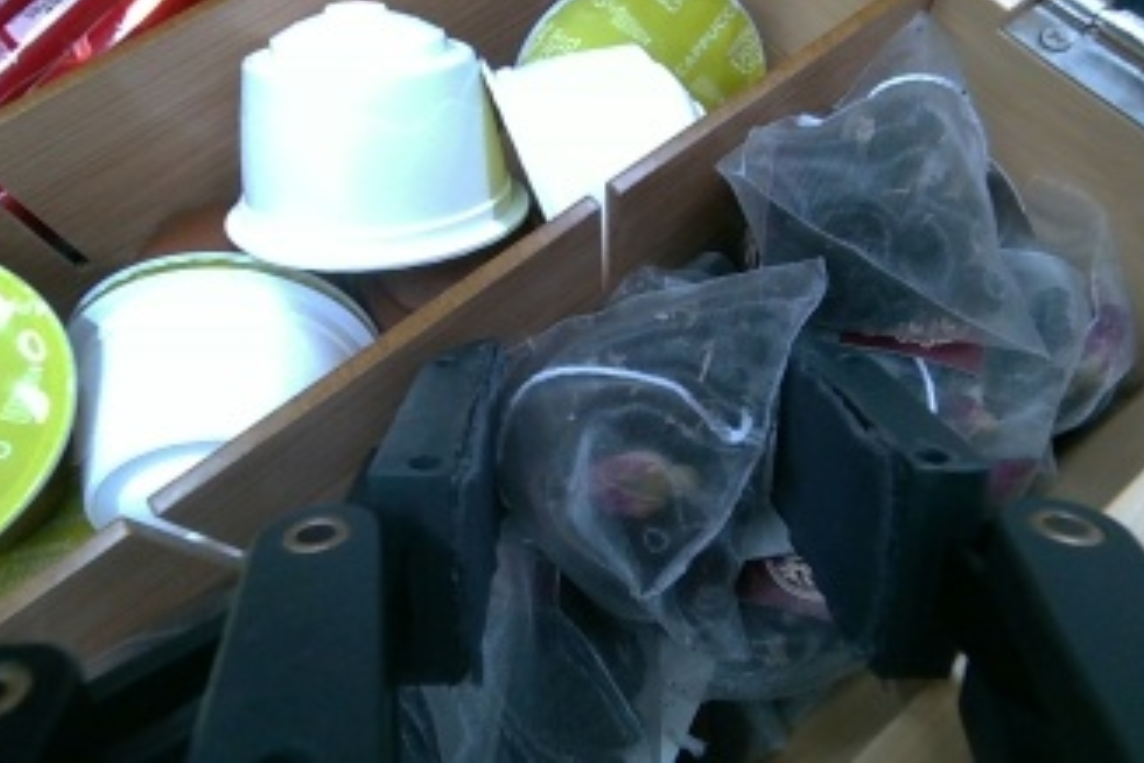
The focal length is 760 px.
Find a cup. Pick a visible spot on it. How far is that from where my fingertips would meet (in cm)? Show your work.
Where the fingertips would meet: pixel (636, 387), depth ≈ 11.2 cm
Cup: pixel (383, 190), depth ≈ 11.6 cm
Forward = object depth - fingertip depth = 11.6 - 11.2 = 0.4 cm
Right of the fingertips ≈ -3.8 cm
Down from the fingertips ≈ -3.0 cm
Distance = sqrt(forward^2 + right^2 + down^2) = sqrt(0.4^2 + (-3.8)^2 + (-3.0)^2) = 4.9 cm
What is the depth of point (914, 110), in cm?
10.4
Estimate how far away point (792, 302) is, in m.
0.084
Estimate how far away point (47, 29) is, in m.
0.135
